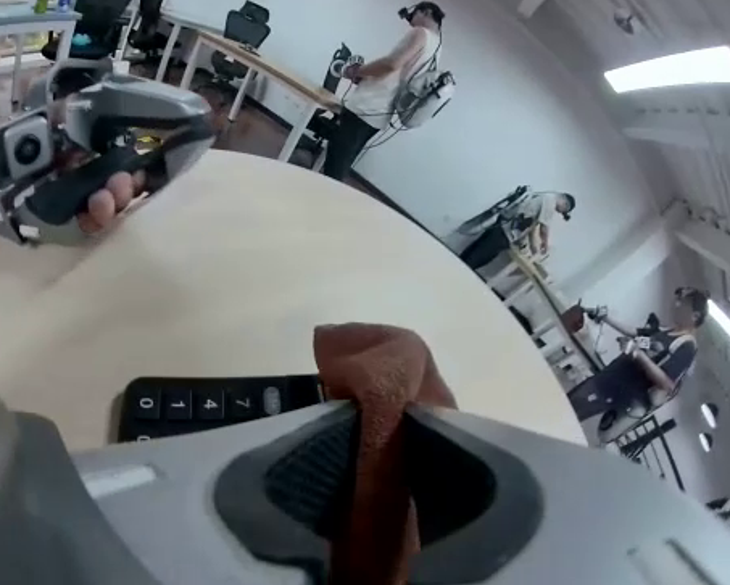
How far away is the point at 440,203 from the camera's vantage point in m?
2.866

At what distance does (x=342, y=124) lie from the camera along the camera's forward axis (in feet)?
4.800

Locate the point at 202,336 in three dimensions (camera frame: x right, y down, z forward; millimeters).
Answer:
(-113, 31, 153)

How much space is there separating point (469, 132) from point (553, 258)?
1.998m

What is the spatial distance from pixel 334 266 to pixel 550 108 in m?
3.242

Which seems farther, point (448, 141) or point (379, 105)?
point (448, 141)

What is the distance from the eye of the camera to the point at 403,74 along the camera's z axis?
113.2 centimetres

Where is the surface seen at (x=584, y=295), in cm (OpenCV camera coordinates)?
(299.9, 6.8, 260.9)

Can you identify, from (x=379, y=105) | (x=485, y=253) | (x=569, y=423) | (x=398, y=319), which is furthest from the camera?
(x=485, y=253)

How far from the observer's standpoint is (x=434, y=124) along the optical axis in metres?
2.354

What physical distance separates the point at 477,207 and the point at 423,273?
2.852 meters

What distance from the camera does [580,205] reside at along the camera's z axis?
2.265 metres

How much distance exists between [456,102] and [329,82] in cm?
139.5

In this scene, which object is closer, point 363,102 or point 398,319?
point 398,319

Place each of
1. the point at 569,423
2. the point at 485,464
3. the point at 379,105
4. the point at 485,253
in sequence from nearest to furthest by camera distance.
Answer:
the point at 485,464 < the point at 569,423 < the point at 379,105 < the point at 485,253

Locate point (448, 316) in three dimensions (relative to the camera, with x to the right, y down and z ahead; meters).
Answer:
(0.132, 0.039, 0.371)

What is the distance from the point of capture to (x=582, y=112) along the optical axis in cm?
169.0

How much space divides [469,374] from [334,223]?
0.951ft

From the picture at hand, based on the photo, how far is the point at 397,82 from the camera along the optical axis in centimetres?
116.7

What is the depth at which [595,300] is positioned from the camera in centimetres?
258.0

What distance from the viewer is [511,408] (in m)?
0.317

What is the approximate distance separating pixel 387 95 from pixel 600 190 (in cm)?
288.2
